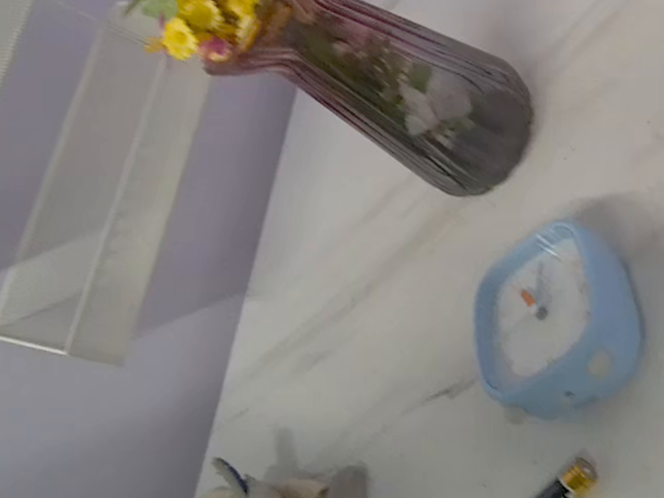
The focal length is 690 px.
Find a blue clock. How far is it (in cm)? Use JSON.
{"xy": [557, 318], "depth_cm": 38.6}
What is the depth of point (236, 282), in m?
0.825
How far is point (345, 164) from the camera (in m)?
0.713
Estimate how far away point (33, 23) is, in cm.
72.5
